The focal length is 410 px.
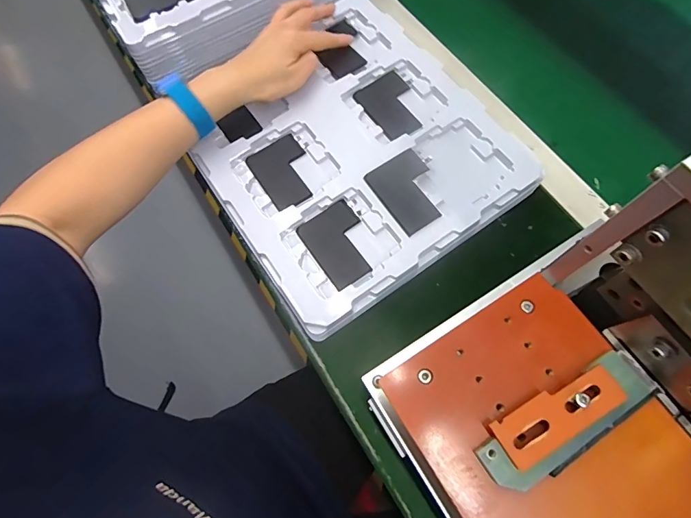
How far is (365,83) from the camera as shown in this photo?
44.9 centimetres

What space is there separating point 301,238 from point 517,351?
21.4 centimetres

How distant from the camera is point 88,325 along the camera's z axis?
0.31m

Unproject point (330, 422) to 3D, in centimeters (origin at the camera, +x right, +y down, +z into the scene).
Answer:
(-2.0, 22.4, 56.9)

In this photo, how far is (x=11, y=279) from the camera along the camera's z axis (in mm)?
260

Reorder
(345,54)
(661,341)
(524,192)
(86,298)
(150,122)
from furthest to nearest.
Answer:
(345,54) → (524,192) → (150,122) → (86,298) → (661,341)

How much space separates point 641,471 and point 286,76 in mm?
422

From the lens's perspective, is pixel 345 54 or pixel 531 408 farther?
pixel 345 54

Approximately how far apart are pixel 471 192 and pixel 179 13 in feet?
1.24

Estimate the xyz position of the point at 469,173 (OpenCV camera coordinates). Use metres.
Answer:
(0.126, -0.087, 0.409)

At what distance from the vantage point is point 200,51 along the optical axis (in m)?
0.48

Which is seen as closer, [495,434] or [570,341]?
[495,434]

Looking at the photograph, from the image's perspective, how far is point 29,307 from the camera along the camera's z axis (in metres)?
0.26

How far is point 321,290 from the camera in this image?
37.0 centimetres

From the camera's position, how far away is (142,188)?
37.9 centimetres

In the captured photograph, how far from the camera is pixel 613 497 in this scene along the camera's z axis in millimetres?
236

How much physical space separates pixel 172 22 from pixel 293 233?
0.28 metres

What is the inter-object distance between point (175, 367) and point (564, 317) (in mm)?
827

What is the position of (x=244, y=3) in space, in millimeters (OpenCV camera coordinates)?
(-115, -292, 459)

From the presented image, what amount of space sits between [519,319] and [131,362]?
2.679 feet

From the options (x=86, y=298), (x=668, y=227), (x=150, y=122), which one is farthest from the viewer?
(x=150, y=122)

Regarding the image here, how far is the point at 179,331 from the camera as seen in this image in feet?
2.91

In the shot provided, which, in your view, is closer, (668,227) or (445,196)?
(668,227)
